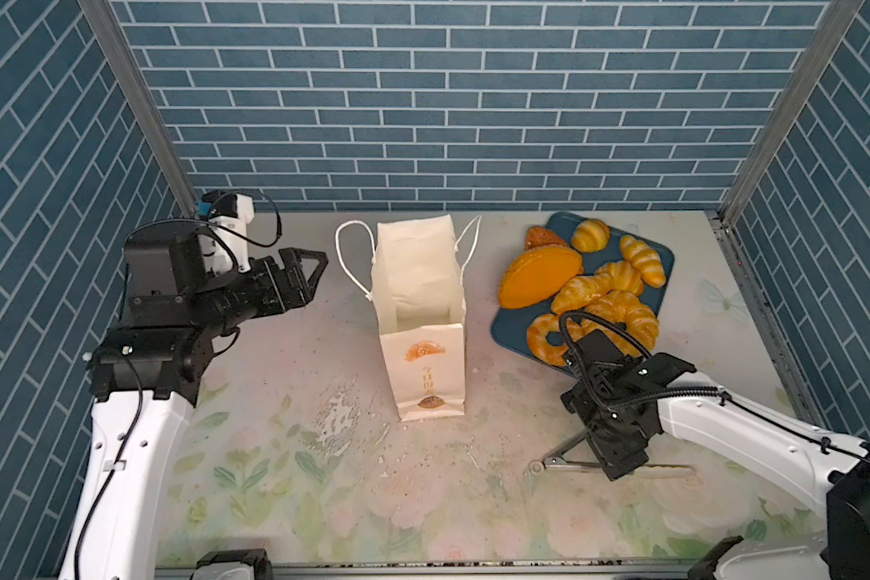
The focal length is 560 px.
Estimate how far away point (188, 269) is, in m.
0.529
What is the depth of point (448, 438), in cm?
91.8
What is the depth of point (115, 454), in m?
0.429
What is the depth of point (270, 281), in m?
0.609
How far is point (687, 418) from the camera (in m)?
0.575
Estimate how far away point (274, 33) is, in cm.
96.5
